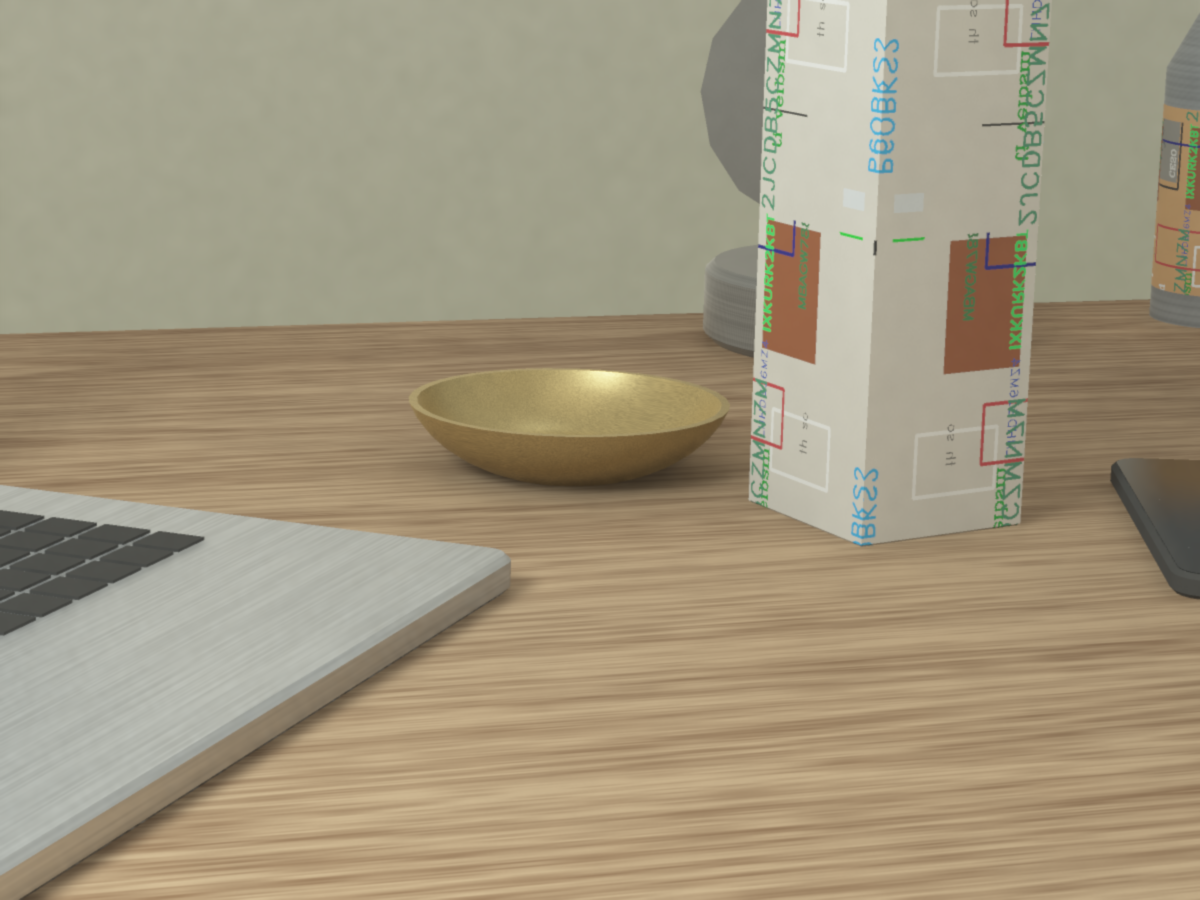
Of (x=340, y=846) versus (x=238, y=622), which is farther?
(x=238, y=622)

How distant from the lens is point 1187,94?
1.304 m

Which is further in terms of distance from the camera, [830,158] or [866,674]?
[830,158]

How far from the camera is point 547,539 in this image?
92.3 centimetres

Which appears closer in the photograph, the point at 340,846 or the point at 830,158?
the point at 340,846

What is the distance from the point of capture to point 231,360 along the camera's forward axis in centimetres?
119.2

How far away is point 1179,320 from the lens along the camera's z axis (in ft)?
4.347

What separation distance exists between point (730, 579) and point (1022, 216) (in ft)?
0.523

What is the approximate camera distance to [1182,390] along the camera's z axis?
1.180m

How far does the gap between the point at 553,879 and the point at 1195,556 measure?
32.8 centimetres

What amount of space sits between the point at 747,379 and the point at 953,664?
392 mm

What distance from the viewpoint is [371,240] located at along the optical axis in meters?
3.770

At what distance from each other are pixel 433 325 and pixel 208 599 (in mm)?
488

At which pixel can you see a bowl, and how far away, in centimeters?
(568, 414), 105.8 centimeters

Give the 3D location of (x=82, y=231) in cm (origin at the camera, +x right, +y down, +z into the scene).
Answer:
(-65.4, -27.6, 357.0)

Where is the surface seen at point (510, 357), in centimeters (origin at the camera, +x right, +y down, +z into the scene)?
(-3.8, -4.0, 121.3)

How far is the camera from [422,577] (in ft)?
2.728

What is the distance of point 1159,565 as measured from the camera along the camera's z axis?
35.46 inches
